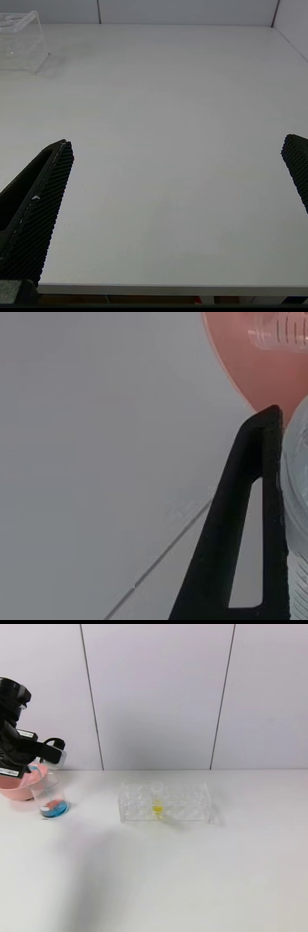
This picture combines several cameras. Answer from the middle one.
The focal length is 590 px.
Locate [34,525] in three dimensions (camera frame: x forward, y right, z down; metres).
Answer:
(0.359, -0.064, 0.033)

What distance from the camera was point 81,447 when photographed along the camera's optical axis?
0.357 m

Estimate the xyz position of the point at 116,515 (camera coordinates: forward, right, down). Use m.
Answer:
(0.401, -0.022, 0.032)

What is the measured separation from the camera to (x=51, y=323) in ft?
1.022

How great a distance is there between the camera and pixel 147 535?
1.417 feet

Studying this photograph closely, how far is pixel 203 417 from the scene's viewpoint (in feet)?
1.380

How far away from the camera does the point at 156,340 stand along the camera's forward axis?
1.188 ft

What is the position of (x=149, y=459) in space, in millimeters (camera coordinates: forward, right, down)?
(401, -1, -5)

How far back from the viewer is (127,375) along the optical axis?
0.358 metres

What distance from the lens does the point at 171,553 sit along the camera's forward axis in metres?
0.460

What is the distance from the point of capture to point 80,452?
0.359 meters

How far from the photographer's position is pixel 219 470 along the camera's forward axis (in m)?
0.461

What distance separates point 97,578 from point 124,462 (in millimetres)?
83

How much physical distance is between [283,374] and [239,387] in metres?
0.026
